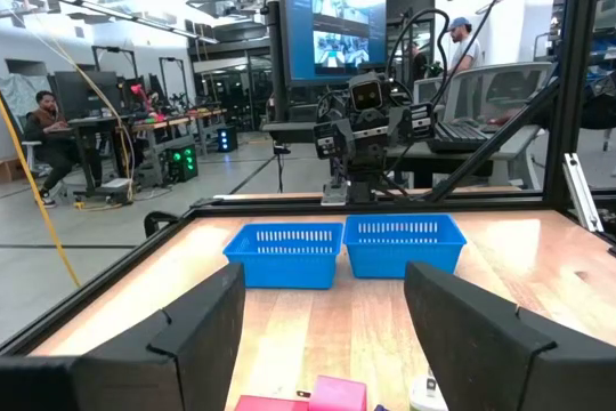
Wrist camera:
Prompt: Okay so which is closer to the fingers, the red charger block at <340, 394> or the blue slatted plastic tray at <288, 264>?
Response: The red charger block.

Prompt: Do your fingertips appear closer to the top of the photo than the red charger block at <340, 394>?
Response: Yes.

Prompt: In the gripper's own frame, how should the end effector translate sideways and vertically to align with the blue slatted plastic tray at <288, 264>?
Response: Left: 0.013 m, then down: 0.169 m.

